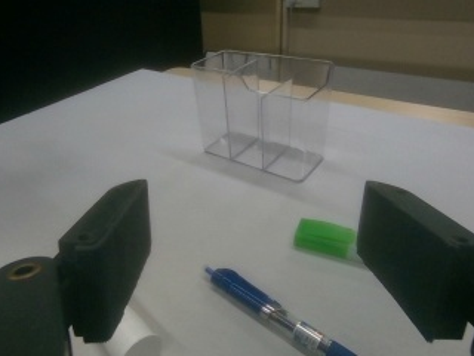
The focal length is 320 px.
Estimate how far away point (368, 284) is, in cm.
21.7
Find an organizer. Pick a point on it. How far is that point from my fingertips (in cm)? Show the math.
Where the fingertips would meet: at (250, 196), depth ≈ 11.2 cm
Organizer: at (262, 103), depth ≈ 29.0 cm
Ahead = object depth − fingertip depth = 29.0 − 11.2 = 17.8 cm
Right of the fingertips ≈ 2.6 cm
Down from the fingertips ≈ -7.4 cm
Distance = √(ahead² + right² + down²) = √(17.8² + 2.6² + (-7.4)²) = 19.5 cm
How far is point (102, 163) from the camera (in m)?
0.38
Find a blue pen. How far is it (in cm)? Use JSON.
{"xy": [302, 334], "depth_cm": 18.5}
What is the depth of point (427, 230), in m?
0.07
